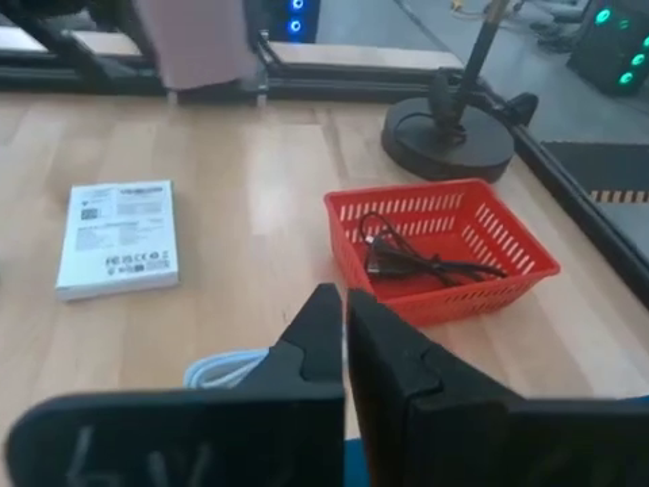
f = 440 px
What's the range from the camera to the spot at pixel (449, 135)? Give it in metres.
0.498
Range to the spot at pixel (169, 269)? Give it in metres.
0.327
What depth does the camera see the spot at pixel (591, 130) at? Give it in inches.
103.1
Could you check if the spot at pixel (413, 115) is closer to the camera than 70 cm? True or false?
true
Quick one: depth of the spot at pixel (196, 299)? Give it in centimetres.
32.8
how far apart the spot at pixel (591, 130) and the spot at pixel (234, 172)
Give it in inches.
110.3
